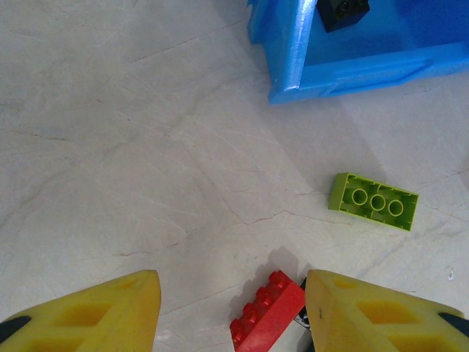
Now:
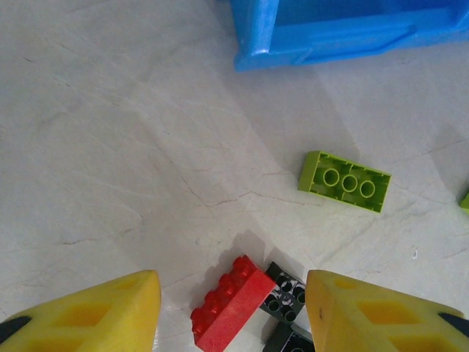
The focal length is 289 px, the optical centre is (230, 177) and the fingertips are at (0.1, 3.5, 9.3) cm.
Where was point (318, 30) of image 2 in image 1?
[342, 67]
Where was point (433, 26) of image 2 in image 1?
[448, 58]
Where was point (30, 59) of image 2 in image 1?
[100, 100]
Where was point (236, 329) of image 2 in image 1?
[273, 338]
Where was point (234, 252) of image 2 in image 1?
[270, 267]
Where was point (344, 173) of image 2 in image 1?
[372, 193]
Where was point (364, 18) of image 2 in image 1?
[384, 56]
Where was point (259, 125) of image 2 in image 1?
[290, 150]
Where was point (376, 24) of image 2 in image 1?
[394, 60]
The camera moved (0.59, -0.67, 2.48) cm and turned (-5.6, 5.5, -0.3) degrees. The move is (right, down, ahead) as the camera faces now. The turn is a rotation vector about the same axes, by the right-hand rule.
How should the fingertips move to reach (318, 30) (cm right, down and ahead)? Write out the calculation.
In image 1: (342, 67)
Lens distortion: small
With the camera's turn undone = (342, 67) rotated by (5.6, -5.5, 0.3) degrees = (316, 38)
Parallax in y = 38 - 30 = 8 px, too small to triangulate
Depth ~ 16.6 cm
Right of the camera = (x - centre x) * depth / focal length = (318 - 230) * 16.6 / 289 = 5.1 cm
Down from the camera = (y - centre y) * depth / focal length = (30 - 177) * 16.6 / 289 = -8.4 cm
From the fingertips = (right, down, depth) - fingertips = (5.1, -8.4, 16.6) - (0.1, 3.5, 9.3) = (5.0, -11.9, 7.3) cm
Would the fingertips close on that exact spot? no
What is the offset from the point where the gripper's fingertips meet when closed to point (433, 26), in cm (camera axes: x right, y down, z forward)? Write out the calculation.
In image 1: (448, 58)
Lens distortion: small
With the camera's turn undone = (448, 58) rotated by (5.6, -5.5, 0.3) degrees = (416, 34)
Parallax in x = 416 - 433 = -17 px
Pixels from centre = 416 - 230 = 186 px
Depth = (focal length * move right - pixels from centre * move ahead) / parallax = (289 * 0.59 - 186 * 2.48) / (-17) = (170.51 - 461.28) / (-17) = -290.77 / (-17) = 17.1 cm
Right of the camera ~ 12.2 cm
Down from the camera ~ -9.1 cm
From the fingertips = (right, down, depth) - fingertips = (12.2, -9.1, 17.1) - (0.1, 3.5, 9.3) = (12.1, -12.6, 7.8) cm
Would the fingertips close on that exact spot? no
